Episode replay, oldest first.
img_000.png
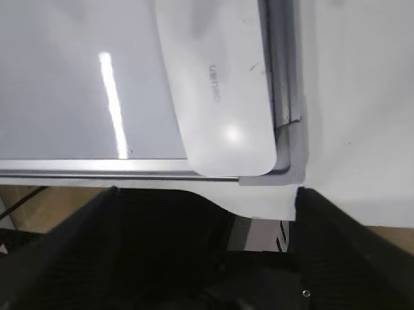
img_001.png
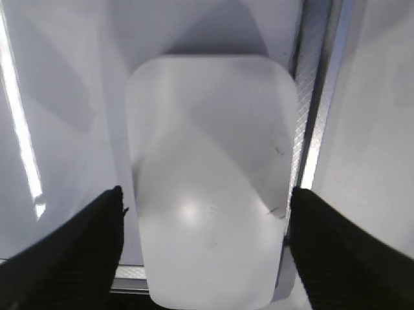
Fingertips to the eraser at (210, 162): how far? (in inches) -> Looks like 0.7 inches.
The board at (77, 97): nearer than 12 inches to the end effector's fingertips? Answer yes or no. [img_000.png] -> Yes
